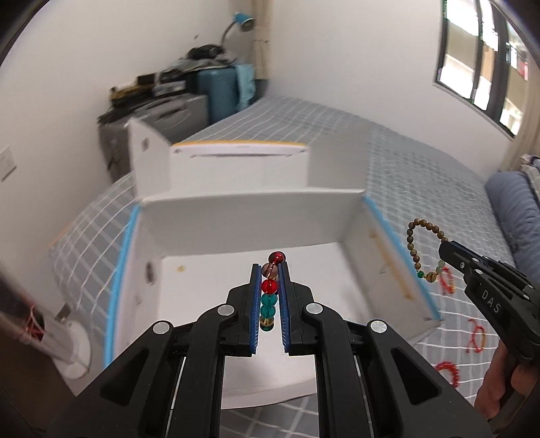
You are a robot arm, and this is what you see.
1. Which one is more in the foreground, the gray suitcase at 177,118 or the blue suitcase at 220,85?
gray suitcase
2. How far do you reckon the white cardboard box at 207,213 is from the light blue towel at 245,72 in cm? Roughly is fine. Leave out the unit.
99
